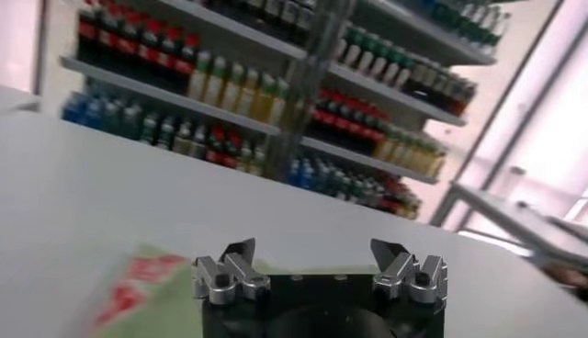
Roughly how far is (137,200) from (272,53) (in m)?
1.385

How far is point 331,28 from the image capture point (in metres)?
1.223

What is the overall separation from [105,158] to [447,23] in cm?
166.0

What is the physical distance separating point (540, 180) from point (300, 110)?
103.72 inches

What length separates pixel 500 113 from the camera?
236.8 cm

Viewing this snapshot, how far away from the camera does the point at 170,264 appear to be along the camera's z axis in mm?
322

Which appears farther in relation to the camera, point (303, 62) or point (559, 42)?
point (559, 42)

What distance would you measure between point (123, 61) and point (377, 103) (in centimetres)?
134.1

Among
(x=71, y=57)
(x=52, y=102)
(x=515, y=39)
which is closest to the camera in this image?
(x=71, y=57)

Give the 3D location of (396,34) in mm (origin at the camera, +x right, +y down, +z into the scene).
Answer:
(570, -776, 1678)

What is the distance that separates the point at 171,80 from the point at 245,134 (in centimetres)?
45.5

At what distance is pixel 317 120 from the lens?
1.466 m

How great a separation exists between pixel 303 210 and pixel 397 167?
1.188 m

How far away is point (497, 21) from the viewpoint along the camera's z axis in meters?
1.536

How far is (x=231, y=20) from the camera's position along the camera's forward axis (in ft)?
3.949

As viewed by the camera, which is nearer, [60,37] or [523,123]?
[60,37]

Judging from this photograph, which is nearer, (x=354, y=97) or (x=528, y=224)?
(x=528, y=224)

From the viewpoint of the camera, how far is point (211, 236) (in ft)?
1.298

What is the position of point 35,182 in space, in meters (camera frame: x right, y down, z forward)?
(-0.306, 0.010, 0.355)

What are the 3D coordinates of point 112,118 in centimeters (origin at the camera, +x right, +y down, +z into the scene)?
(-74.9, -23.0, 124.0)

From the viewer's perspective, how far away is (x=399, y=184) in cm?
181.5

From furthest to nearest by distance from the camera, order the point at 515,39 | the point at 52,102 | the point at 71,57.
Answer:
1. the point at 515,39
2. the point at 52,102
3. the point at 71,57

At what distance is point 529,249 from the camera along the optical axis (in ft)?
3.890
